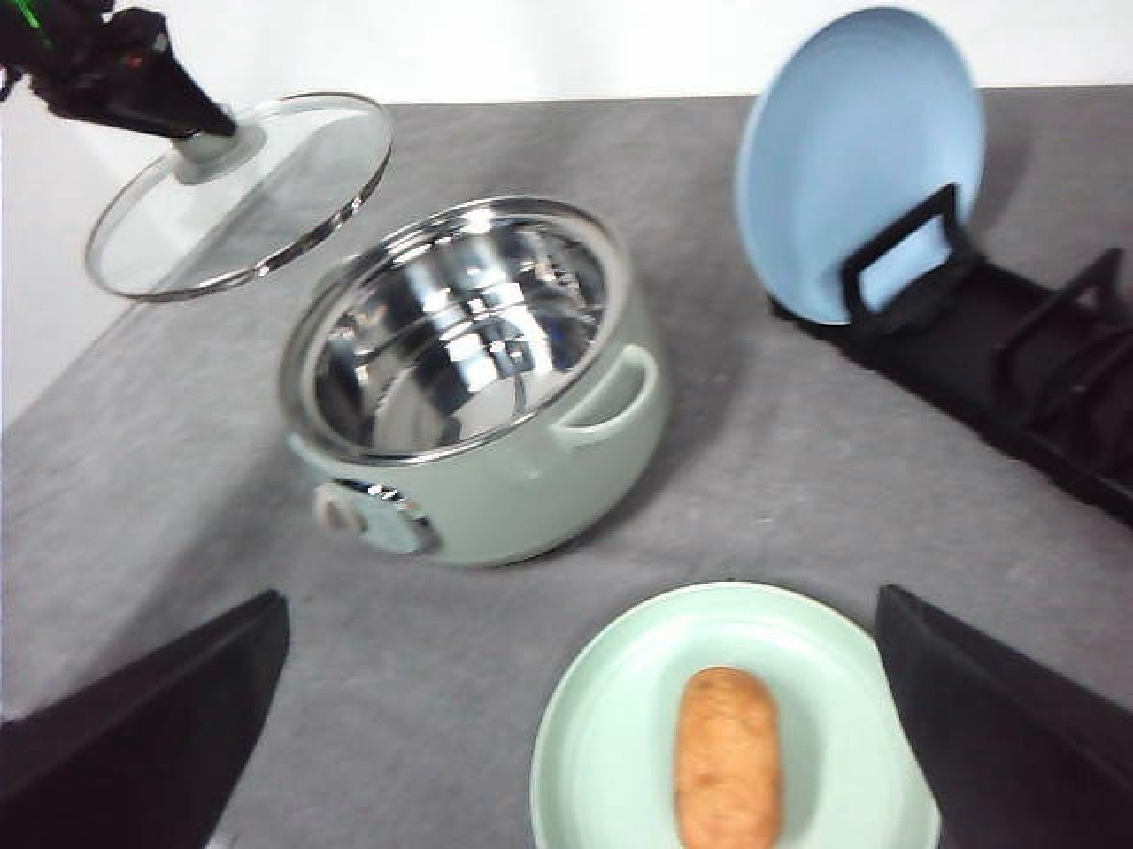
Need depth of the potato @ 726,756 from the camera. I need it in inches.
14.7 in
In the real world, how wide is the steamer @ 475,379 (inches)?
8.9 in
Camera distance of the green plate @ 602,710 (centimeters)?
45.0 cm
